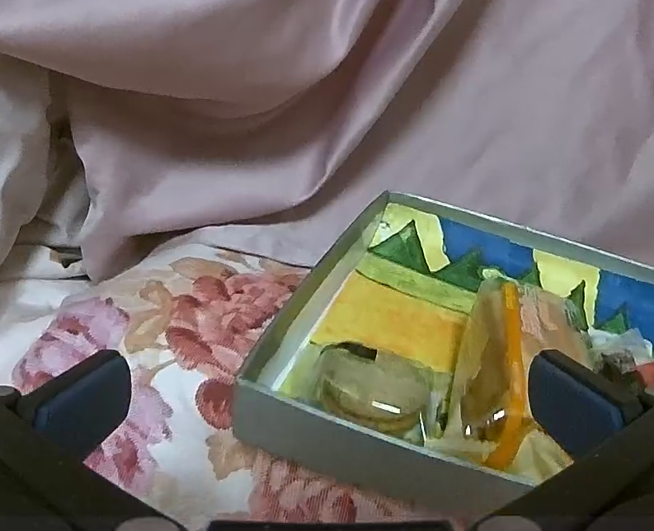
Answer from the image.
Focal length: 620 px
Query: Okay, the shallow grey box at [364, 444] versus pixel [493, 313]: which one's closer to the camera?
Result: shallow grey box at [364, 444]
Query: Okay, the floral bedsheet at [175, 340] versus pixel [91, 199]: which one's closer to the camera?
Result: floral bedsheet at [175, 340]
Query: Okay, pixel [635, 286] versus pixel [157, 438]: which one's closer to the camera?
Result: pixel [157, 438]
